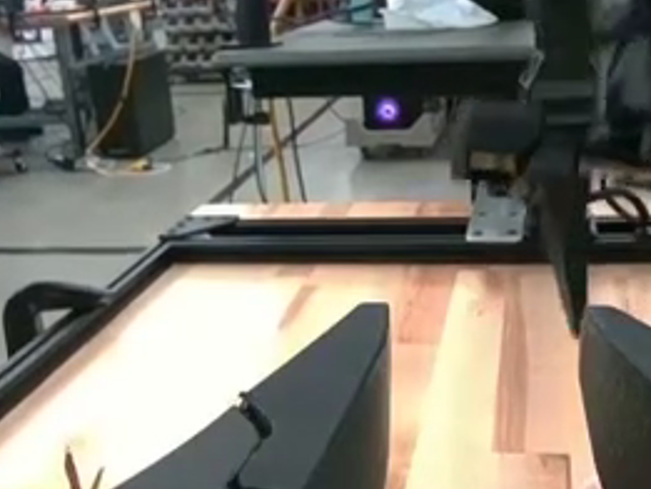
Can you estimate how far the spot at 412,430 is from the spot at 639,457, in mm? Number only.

420

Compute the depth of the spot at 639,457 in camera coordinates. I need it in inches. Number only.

3.2

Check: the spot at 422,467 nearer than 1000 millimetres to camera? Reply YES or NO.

YES

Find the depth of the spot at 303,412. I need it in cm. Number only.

7.5

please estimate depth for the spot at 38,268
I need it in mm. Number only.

2957

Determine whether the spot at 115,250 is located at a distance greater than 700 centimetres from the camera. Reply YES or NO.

NO

